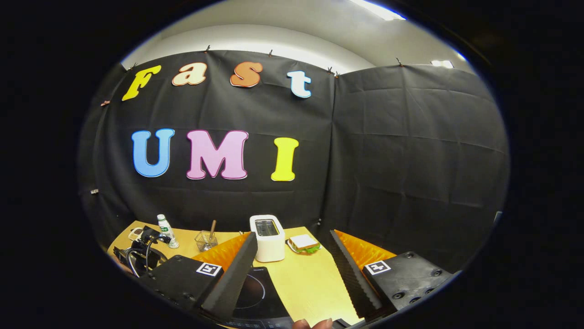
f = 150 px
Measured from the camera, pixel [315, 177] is one hundred fifteen centimetres away.
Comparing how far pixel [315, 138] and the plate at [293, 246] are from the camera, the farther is pixel [315, 138].
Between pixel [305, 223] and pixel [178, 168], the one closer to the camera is pixel [178, 168].
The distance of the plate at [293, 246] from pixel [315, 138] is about ninety centimetres.
